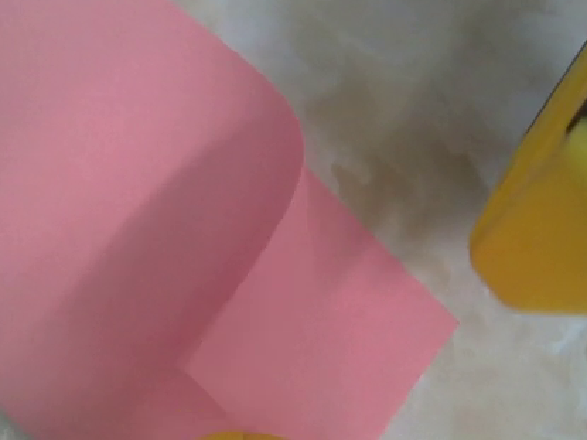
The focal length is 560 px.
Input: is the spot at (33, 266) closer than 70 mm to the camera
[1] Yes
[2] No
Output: 2
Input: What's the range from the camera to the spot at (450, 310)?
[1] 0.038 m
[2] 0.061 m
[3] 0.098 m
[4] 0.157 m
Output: 4
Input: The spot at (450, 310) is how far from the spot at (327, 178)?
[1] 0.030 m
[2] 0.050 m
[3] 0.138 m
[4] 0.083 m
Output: 2
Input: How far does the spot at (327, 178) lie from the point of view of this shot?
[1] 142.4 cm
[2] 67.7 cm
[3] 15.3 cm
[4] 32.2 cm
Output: 3
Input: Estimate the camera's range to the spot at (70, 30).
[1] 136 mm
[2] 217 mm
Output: 1
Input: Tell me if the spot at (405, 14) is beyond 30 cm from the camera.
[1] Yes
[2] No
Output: 2
